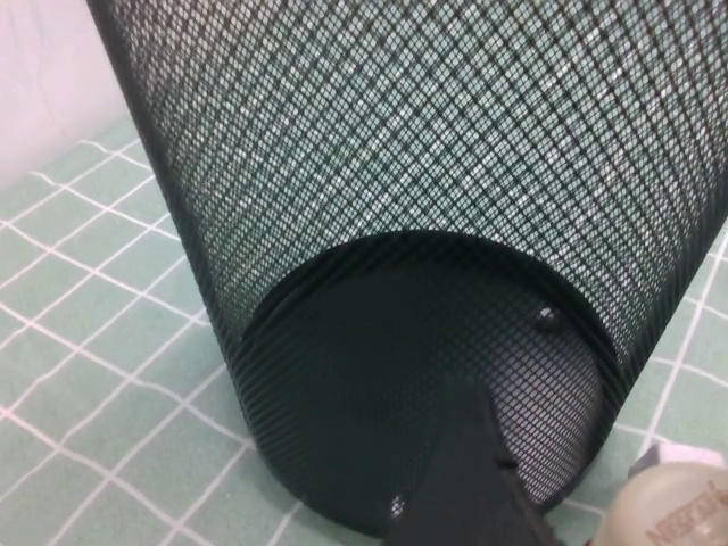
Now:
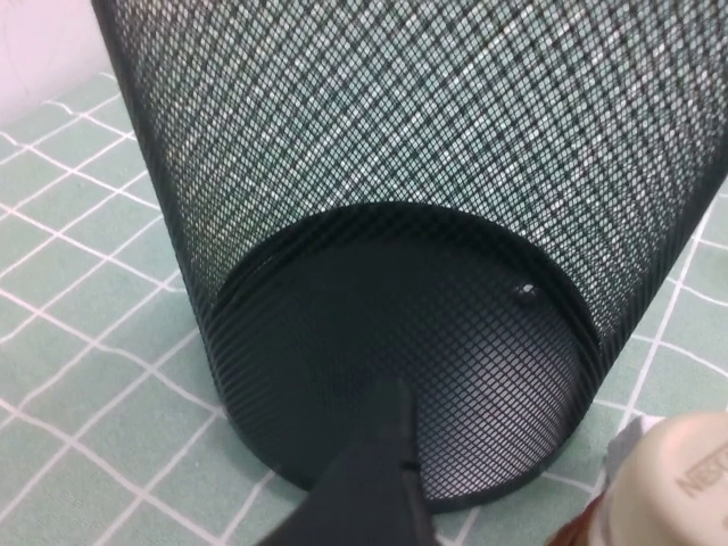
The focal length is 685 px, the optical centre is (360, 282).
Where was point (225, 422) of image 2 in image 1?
[255, 453]
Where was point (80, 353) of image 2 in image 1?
[117, 388]
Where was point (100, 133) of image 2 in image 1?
[133, 171]
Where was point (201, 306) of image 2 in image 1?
[226, 351]
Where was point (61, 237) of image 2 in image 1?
[98, 274]
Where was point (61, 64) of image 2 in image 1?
[95, 103]
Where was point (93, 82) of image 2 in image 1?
[125, 120]
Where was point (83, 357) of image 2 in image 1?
[120, 392]
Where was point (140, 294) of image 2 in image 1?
[173, 328]
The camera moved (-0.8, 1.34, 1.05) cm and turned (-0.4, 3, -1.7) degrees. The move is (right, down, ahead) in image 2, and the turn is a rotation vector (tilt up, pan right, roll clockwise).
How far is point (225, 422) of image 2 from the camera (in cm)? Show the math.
Match in image 1: (255, 453)
Lens distortion: small
With the camera's turn undone = (255, 453) rotated by (0.4, -3, 1.7) degrees = (213, 446)
Disparity in y = 446 - 422 = 24 px
Pixels from centre = 446 - 282 = 164 px
Depth = (focal length * move down - pixels from centre * move ahead) / disparity = (685 * 1.34 - 164 * 1.05) / 24 = (917.9 - 172.2) / 24 = 745.7 / 24 = 31.1 cm
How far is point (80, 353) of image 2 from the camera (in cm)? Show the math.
Match in image 1: (117, 388)
Lens distortion: small
With the camera's turn undone = (117, 388) rotated by (0.4, -3, 1.7) degrees = (73, 377)
Disparity in y = 377 - 353 = 24 px
Pixels from centre = 377 - 282 = 95 px
Depth = (focal length * move down - pixels from centre * move ahead) / disparity = (685 * 1.34 - 95 * 1.05) / 24 = (917.9 - 99.75) / 24 = 818.15 / 24 = 34.1 cm
